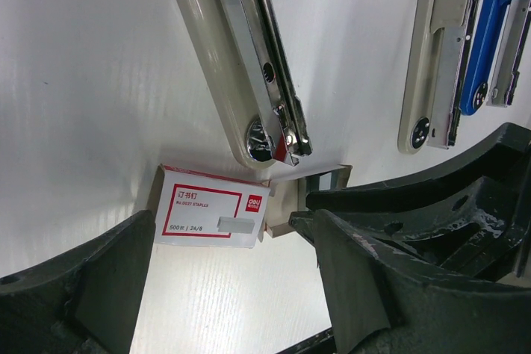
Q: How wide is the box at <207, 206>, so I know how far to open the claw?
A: The span of the box at <207, 206> from edge to edge is 4.0 cm.
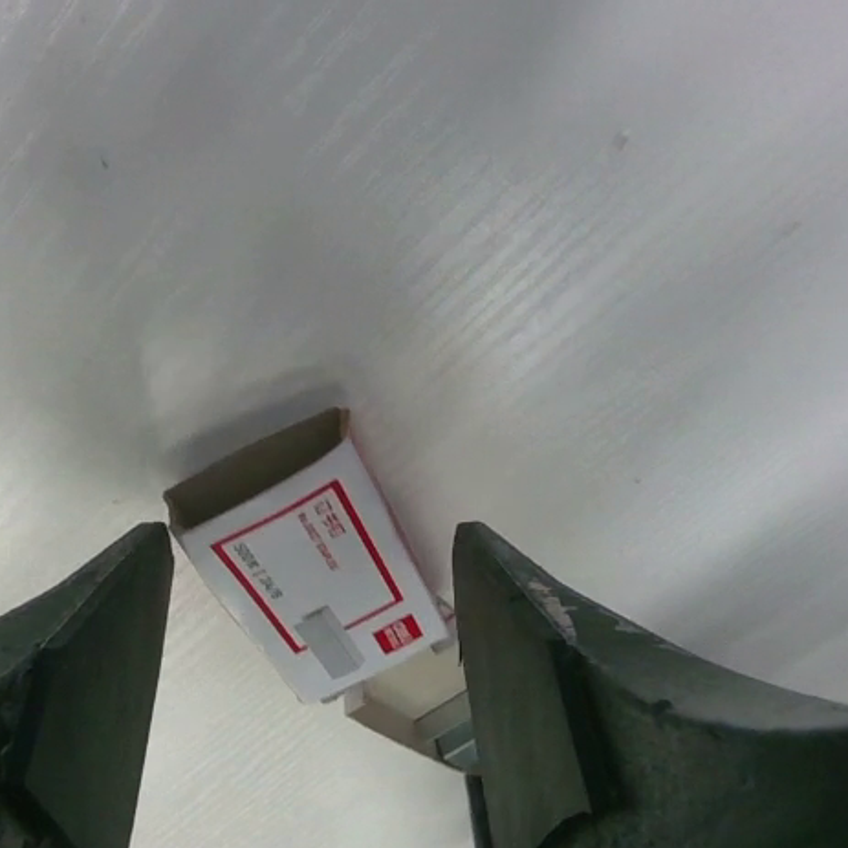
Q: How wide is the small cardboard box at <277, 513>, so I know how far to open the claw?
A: The span of the small cardboard box at <277, 513> from edge to edge is 3.6 cm.
